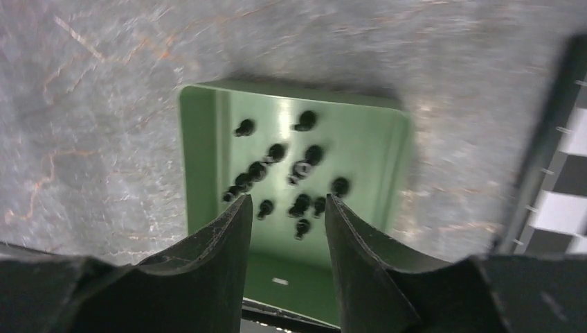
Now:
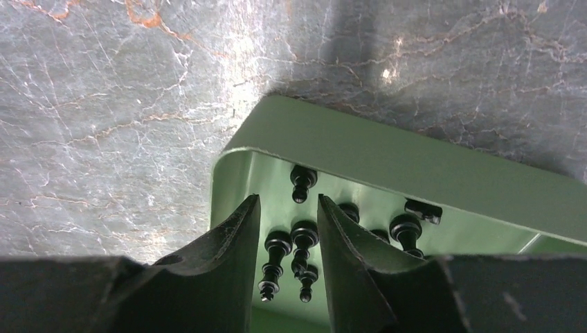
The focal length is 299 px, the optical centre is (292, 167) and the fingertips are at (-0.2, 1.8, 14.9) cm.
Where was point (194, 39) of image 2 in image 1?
[183, 59]
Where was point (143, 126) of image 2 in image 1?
[163, 114]
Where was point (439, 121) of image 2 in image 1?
[307, 78]
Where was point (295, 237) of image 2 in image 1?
[250, 171]
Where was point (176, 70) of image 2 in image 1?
[176, 77]
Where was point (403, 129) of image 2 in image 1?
[290, 87]
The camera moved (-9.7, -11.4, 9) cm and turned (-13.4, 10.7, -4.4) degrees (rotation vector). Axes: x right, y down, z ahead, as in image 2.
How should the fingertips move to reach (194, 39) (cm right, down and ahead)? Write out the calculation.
Same point in image 1: (183, 59)
Lens distortion: small
Without the rotation = (183, 59) rotated by (13.4, -10.7, 4.4) degrees = (107, -59)
Disparity in y = -59 - 39 = -98 px
Pixels from centre = -59 - 167 = -226 px
Depth = (focal length * move down - pixels from centre * move ahead) / disparity = (299 * (-11.4) - (-226) * 9) / (-98) = (-3408.6 - (-2034)) / (-98) = -1374.6 / (-98) = 14.0 cm
Right of the camera = (x - centre x) * depth / focal length = (194 - 292) * 14.0 / 299 = -4.6 cm
Down from the camera = (y - centre y) * depth / focal length = (39 - 167) * 14.0 / 299 = -6.0 cm
From the fingertips = (right, down, depth) - fingertips = (-4.6, -6.0, 14.0) - (-0.2, 1.8, 14.9) = (-4.4, -7.8, -0.9) cm
Between the fingers? no
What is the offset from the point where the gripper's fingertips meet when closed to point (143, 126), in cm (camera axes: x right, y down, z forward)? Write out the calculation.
Same point in image 1: (163, 114)
Lens distortion: small
Without the rotation = (163, 114) rotated by (13.4, -10.7, 4.4) degrees = (84, 12)
Disparity in y = 12 - 126 = -114 px
Pixels from centre = 12 - 167 = -155 px
Depth = (focal length * move down - pixels from centre * move ahead) / disparity = (299 * (-11.4) - (-155) * 9) / (-114) = (-3408.6 - (-1395)) / (-114) = -2013.6 / (-114) = 17.7 cm
Right of the camera = (x - centre x) * depth / focal length = (143 - 292) * 17.7 / 299 = -8.8 cm
Down from the camera = (y - centre y) * depth / focal length = (126 - 167) * 17.7 / 299 = -2.4 cm
From the fingertips = (right, down, depth) - fingertips = (-8.8, -2.4, 17.7) - (-0.2, 1.8, 14.9) = (-8.6, -4.2, 2.8) cm
Between the fingers? no
